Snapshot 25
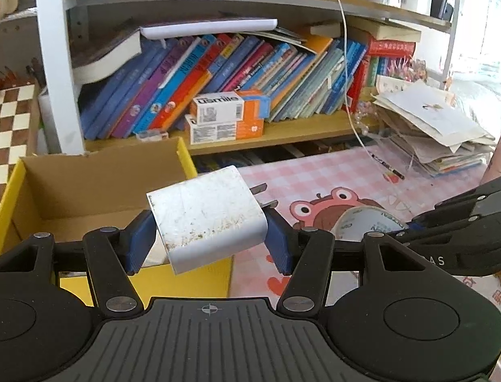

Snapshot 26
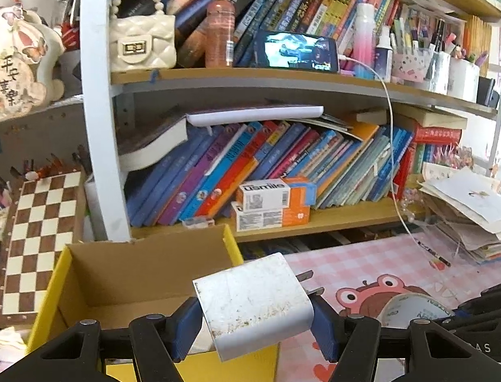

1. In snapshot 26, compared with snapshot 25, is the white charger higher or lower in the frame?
lower
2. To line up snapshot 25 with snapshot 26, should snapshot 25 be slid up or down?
down
